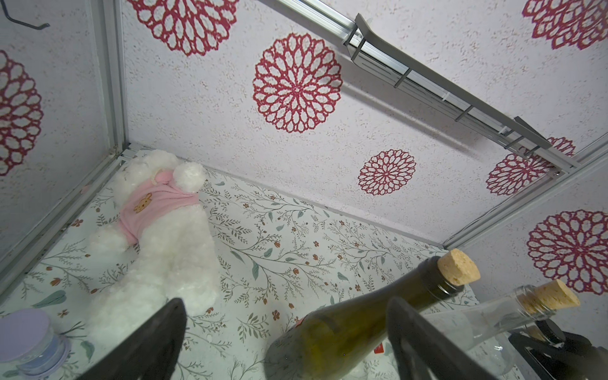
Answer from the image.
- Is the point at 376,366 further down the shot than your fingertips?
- Yep
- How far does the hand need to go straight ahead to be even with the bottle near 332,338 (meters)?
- 0.07 m
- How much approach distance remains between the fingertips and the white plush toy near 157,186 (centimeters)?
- 26 cm
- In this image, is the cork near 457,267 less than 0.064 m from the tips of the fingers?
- Nope
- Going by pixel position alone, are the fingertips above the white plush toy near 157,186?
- Nope
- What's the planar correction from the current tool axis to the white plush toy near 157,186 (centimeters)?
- 23 cm to the left; 8 cm down
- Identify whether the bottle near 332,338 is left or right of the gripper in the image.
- Right
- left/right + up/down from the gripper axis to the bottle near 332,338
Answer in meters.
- 0.05 m to the right; 0.15 m down
